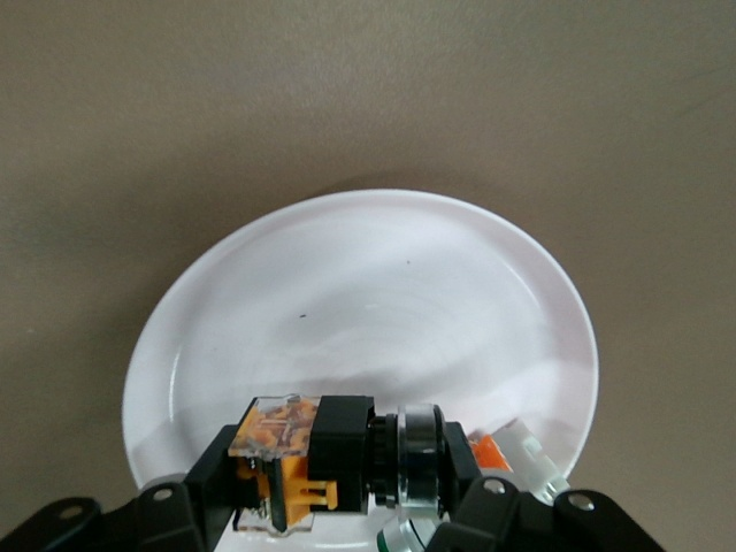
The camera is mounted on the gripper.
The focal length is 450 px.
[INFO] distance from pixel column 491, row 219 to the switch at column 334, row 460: 4 inches
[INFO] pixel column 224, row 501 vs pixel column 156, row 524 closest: Pixel column 156, row 524
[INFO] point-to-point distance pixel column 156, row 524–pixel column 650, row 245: 8 inches
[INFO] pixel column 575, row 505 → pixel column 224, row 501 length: 4 inches
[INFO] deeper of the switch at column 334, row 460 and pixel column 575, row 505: The switch at column 334, row 460
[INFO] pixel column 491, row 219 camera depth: 6 inches
